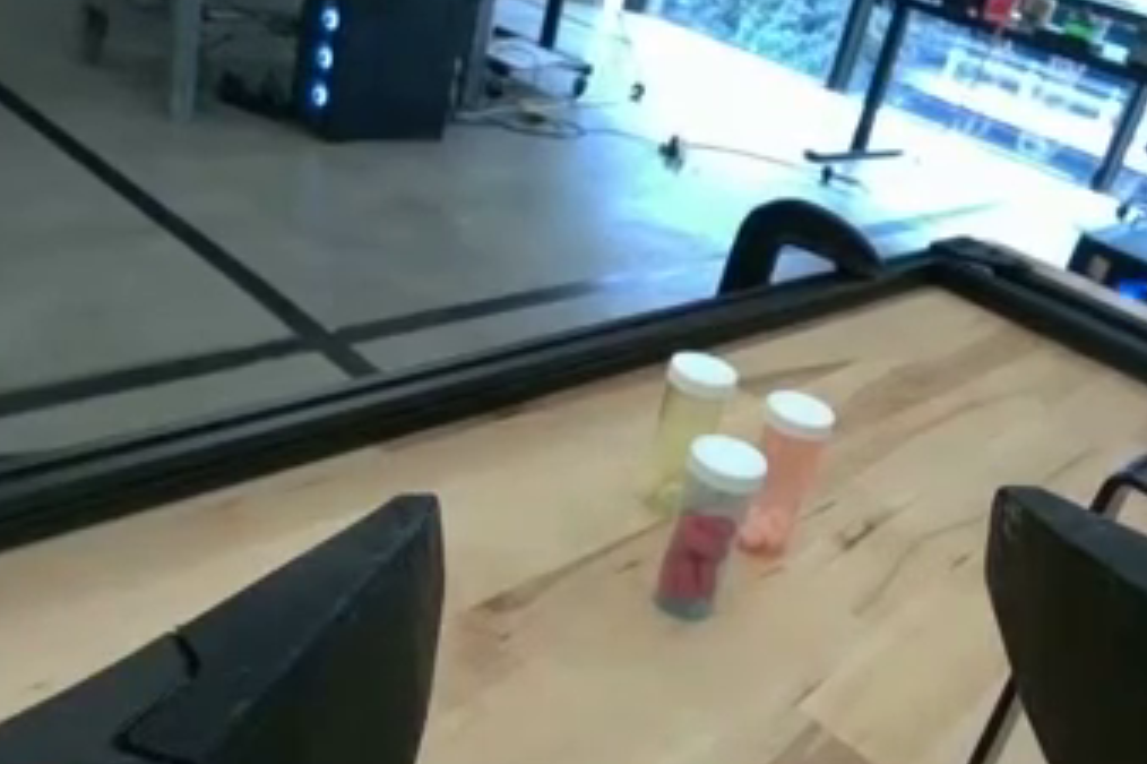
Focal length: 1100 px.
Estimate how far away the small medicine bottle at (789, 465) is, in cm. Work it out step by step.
Physical span ≈ 6.4 cm
Endpoints: (773, 554), (803, 394)
Span in pixels = √((803 − 773)² + (554 − 394)²) = 163 px
Distance = focal length × physical span / span in pixels = 1100 × 6.4 / 163 = 43.2 cm
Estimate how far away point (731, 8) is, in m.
4.720
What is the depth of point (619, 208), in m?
3.194
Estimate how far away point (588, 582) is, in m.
0.389
